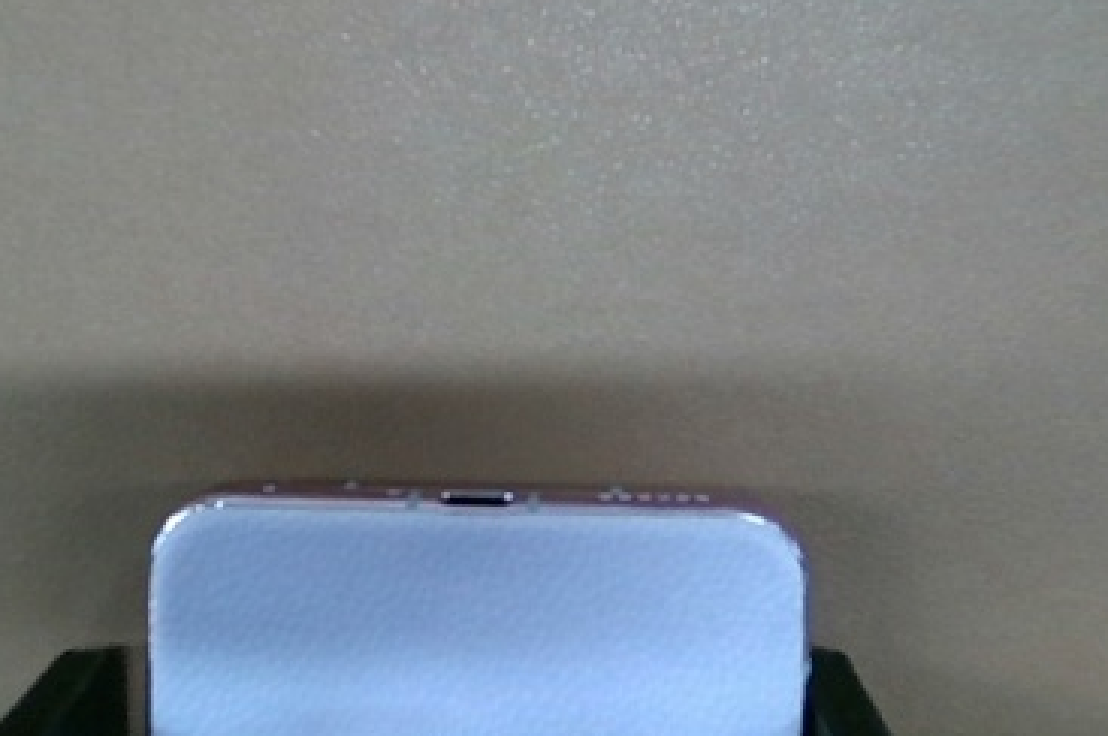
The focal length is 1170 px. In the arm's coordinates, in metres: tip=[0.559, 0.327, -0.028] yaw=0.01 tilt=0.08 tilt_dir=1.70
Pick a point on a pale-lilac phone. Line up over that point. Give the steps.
Pale-lilac phone: at (478, 634)
Spot straight below the gripper: (455, 681)
Error right in the image ≈ 0.005 m
Error up in the image ≈ 0.020 m
Image right, in the arm's axes = (cos(yaw), sin(yaw)) = (cos(0.01), sin(0.01)) = (1.000, 0.010)
Image up, in the arm's axes = (-sin(yaw), cos(yaw)) = (-0.010, 1.000)
Move = error right × image right + error up × image up = 0.005 × (1.000, 0.010) + 0.020 × (-0.010, 1.000) = (0.005, 0.020) m
New position = tip + move = (0.559, 0.327) + (0.005, 0.020) = (0.564, 0.347) m
Distance to move = √(0.005² + 0.020²) = 0.021 m
Lined up before the move (within 0.02 m)? 0.021 ≥ 0.02, so no
